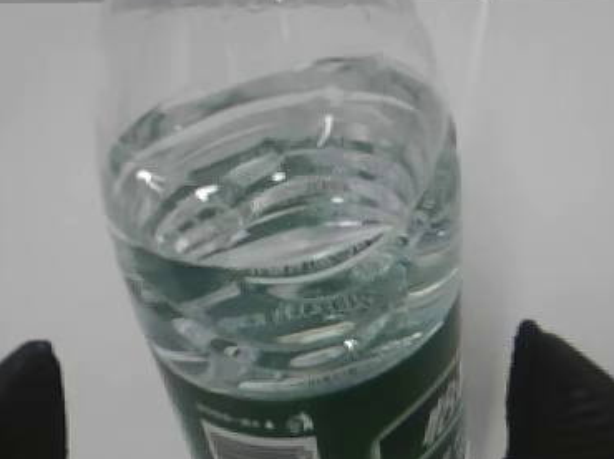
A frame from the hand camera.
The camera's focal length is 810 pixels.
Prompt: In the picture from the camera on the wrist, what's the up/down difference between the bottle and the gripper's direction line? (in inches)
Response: up by 0.4

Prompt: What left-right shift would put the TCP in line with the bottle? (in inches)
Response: right by 0.3

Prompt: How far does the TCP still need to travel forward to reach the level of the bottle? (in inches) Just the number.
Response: 0.3

